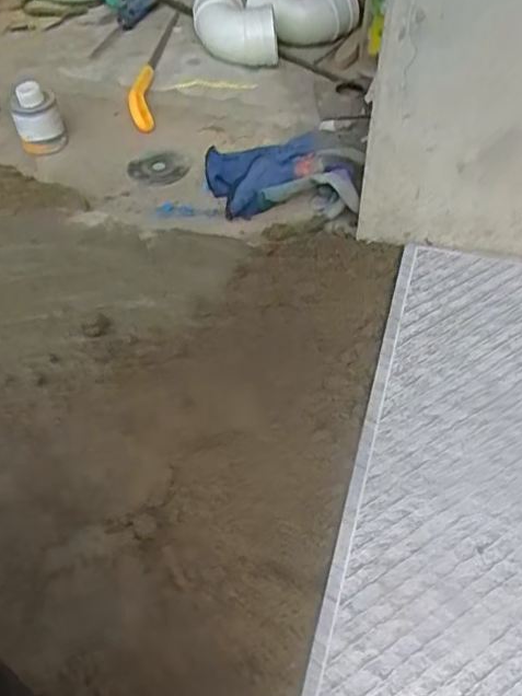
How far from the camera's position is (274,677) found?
18.92 inches

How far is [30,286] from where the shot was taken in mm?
848

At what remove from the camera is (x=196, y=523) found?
1.965 ft

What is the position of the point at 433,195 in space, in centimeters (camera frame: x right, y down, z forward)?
(18.8, -16.4, 72.1)

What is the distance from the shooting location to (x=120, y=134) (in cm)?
99.6

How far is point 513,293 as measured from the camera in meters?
0.712

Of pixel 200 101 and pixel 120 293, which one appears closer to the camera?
pixel 120 293

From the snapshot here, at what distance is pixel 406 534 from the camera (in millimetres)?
539

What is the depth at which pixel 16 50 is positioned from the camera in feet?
3.789

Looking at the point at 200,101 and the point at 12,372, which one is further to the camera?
the point at 200,101

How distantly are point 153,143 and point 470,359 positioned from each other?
583 millimetres

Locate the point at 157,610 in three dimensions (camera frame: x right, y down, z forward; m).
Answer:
(-0.094, 0.236, 0.557)

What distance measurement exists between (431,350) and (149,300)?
0.355 m

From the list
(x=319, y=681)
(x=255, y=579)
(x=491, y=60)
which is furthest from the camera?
(x=491, y=60)

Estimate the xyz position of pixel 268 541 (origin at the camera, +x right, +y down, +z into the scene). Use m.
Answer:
(0.007, 0.173, 0.558)

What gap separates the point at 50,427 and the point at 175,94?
0.583 metres

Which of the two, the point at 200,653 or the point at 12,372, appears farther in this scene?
the point at 12,372

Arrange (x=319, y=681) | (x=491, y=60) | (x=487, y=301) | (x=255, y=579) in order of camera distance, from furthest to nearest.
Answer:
(x=487, y=301) → (x=491, y=60) → (x=255, y=579) → (x=319, y=681)

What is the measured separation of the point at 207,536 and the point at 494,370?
32.9 centimetres

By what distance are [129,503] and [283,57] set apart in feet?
2.474

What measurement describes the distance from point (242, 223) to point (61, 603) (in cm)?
52.5

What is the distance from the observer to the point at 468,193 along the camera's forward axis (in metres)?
0.704

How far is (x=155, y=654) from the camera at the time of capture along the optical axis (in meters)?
0.527
